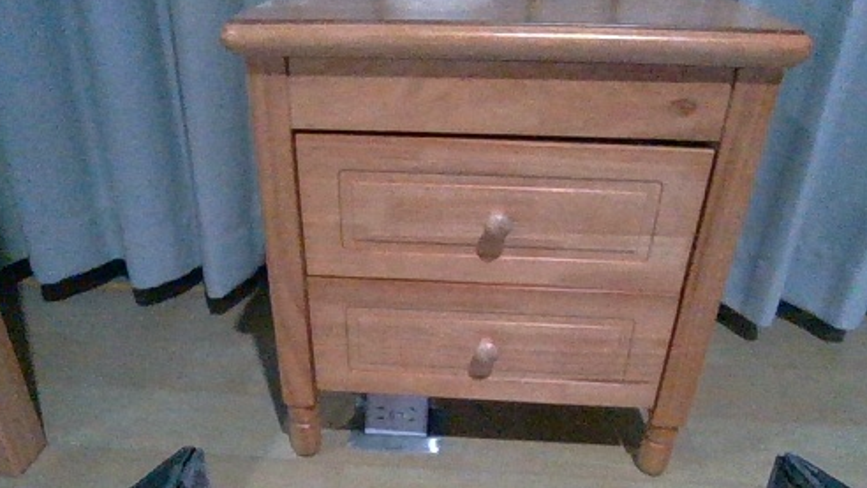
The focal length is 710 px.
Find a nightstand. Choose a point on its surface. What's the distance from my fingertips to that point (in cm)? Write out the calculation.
Where the fingertips would meet: at (484, 478), depth ≈ 10.2 cm
Nightstand: at (506, 175), depth ≈ 60.6 cm
Ahead = object depth - fingertip depth = 60.6 - 10.2 = 50.4 cm
Right of the fingertips ≈ 6.4 cm
Down from the fingertips ≈ -15.5 cm
Total distance = sqrt(ahead^2 + right^2 + down^2) = sqrt(50.4^2 + 6.4^2 + (-15.5)^2) = 53.1 cm
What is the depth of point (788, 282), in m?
1.04
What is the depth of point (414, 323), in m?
0.69
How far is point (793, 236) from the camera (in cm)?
92.6
